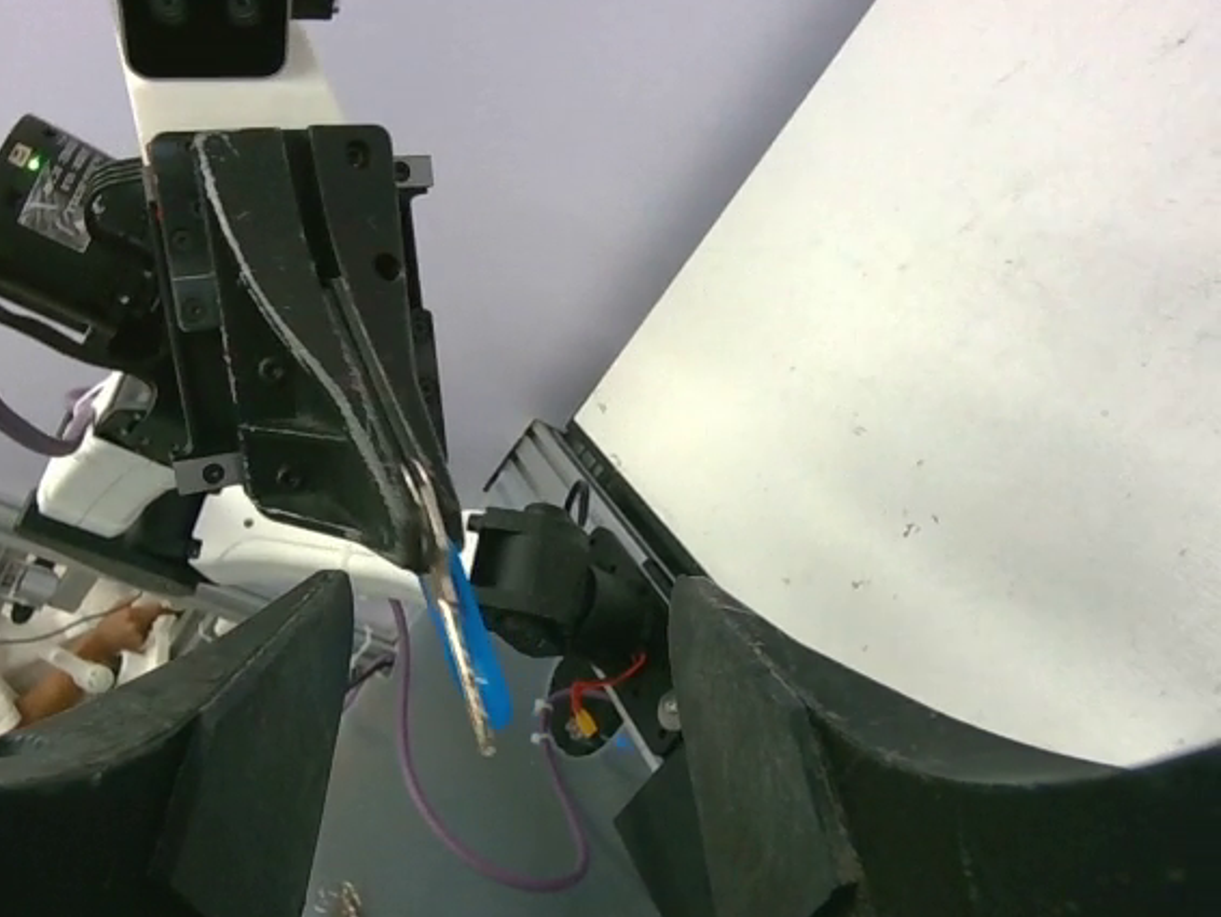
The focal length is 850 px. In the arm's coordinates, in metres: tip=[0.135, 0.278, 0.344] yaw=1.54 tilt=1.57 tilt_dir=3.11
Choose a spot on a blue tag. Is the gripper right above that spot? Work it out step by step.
Blue tag: pixel (490, 676)
Spot straight below the gripper: (1215, 913)
Gap right in the image ≈ -0.033 m
Gap up in the image ≈ 0.005 m
Image right, in the arm's axes = (cos(yaw), sin(yaw)) = (cos(1.54), sin(1.54)) = (0.031, 1.000)
Image up, in the arm's axes = (-sin(yaw), cos(yaw)) = (-1.000, 0.031)
Move = gap right * image right + gap up * image up = -0.033 * (0.031, 1.000) + 0.005 * (-1.000, 0.031) = (-0.006, -0.033) m
New position = tip + move = (0.135, 0.278) + (-0.006, -0.033) = (0.129, 0.245) m
Distance to move = sqrt((-0.006)^2 + (-0.033)^2) = 0.034 m
Lined up (within 0.02 m)? 0.034 >= 0.02, so no
